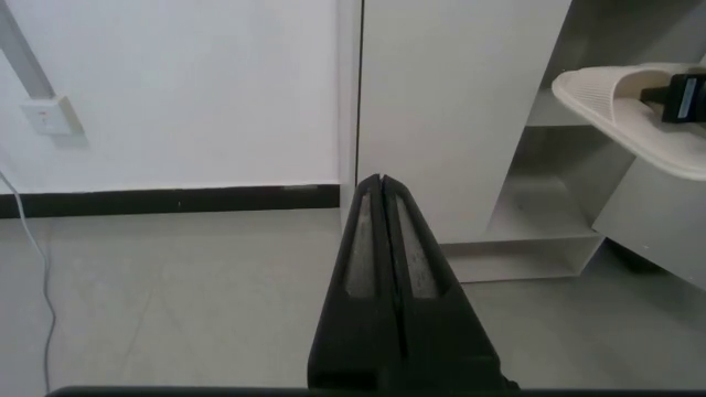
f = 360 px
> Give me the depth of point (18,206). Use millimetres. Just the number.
720
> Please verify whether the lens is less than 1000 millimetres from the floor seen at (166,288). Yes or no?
yes
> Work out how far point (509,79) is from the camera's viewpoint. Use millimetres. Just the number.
419
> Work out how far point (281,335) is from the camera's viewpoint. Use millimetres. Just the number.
600
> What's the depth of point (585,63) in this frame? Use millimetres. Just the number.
636
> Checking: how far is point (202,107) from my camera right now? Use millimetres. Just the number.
645
